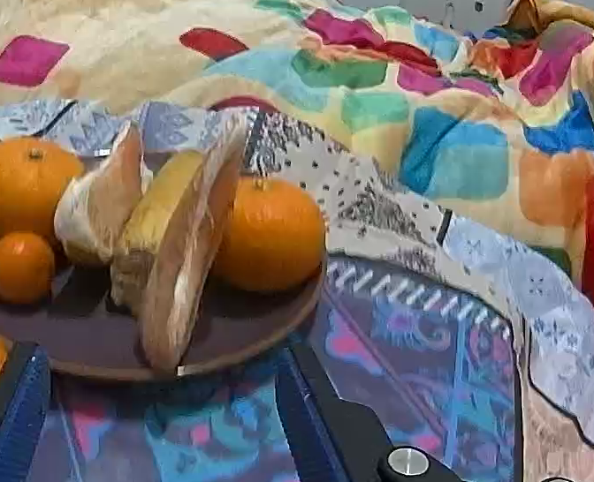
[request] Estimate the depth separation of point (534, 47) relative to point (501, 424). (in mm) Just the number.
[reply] 683
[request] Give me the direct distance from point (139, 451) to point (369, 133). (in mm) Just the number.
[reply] 425
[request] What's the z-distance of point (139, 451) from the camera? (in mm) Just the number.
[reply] 196
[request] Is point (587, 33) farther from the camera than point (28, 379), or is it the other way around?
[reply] point (587, 33)
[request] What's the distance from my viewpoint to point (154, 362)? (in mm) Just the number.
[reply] 199
